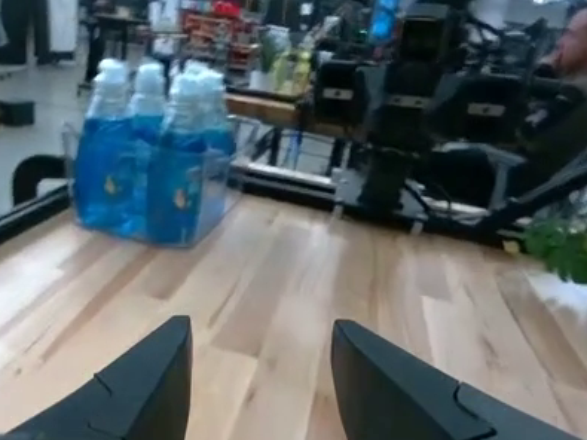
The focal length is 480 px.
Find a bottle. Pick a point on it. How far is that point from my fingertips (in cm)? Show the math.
Where the fingertips would meet: at (272, 344), depth ≈ 11.0 cm
Bottle: at (103, 183), depth ≈ 50.9 cm
Forward = object depth − fingertip depth = 50.9 − 11.0 = 39.9 cm
Right of the fingertips ≈ -14.2 cm
Down from the fingertips ≈ -10.0 cm
Distance = √(forward² + right² + down²) = √(39.9² + (-14.2)² + (-10.0)²) = 43.5 cm
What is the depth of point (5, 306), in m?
0.380
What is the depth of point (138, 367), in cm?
7.8
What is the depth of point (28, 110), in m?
4.292
